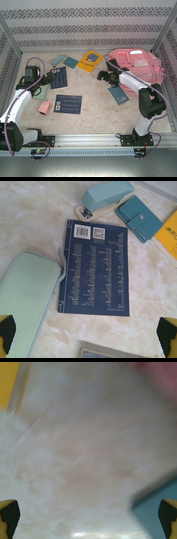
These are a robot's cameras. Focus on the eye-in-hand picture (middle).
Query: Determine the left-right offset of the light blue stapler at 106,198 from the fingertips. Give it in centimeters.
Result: 3.7 centimeters right.
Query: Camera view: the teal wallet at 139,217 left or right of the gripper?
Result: Right.
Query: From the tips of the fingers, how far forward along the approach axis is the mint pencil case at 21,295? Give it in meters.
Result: 0.096 meters.
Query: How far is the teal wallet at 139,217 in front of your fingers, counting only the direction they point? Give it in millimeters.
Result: 295 millimeters.
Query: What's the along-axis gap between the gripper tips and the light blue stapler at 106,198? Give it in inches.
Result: 9.2 inches.
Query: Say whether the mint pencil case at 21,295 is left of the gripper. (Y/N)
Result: Y.
